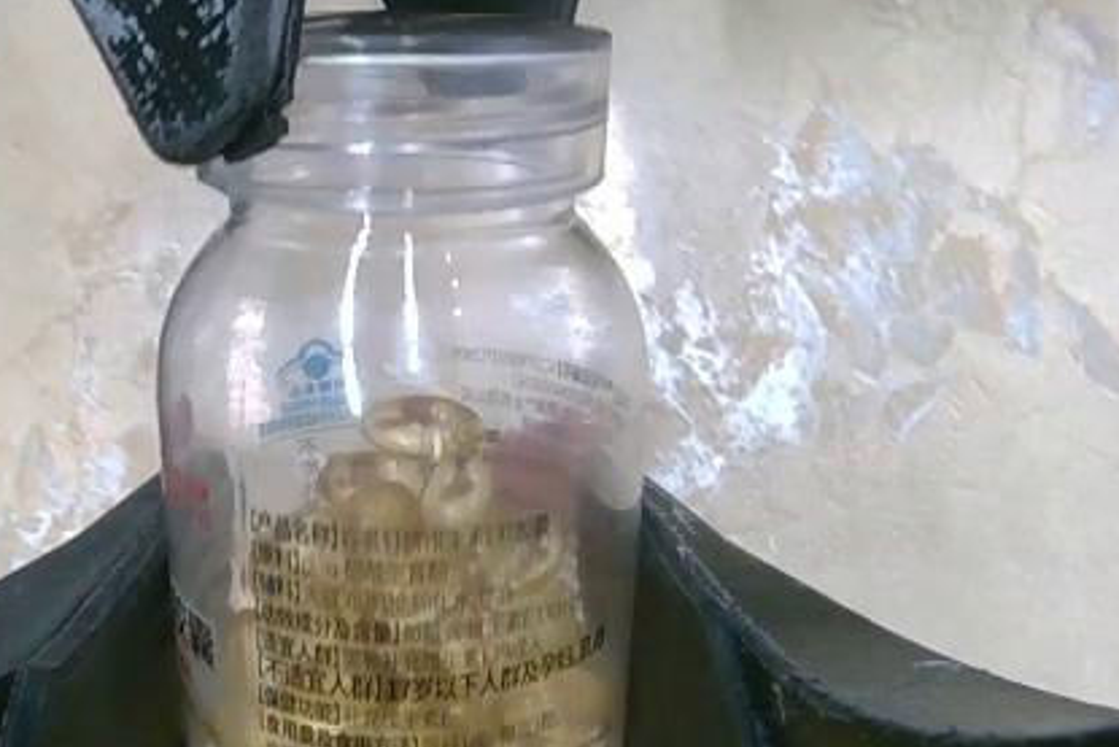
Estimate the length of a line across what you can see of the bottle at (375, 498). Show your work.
Actual size ≈ 4.7 cm
Edge pixels: (165, 498), (637, 498)
Apparent size = 637 - 165 = 472 px
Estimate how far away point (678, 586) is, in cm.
9.9
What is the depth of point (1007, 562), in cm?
27.4
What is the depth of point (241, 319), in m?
0.096
